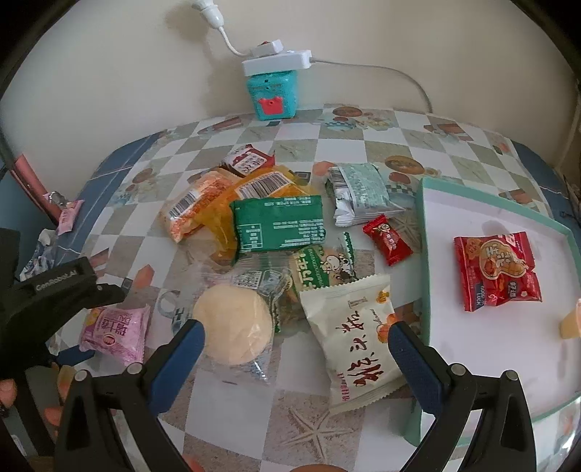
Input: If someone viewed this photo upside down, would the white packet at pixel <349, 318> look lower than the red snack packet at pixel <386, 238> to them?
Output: no
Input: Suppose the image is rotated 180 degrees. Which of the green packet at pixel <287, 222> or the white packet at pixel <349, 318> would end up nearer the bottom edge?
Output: the green packet
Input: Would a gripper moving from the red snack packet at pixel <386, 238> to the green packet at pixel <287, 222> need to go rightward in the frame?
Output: no
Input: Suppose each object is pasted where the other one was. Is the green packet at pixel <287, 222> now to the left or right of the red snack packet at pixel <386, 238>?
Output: right
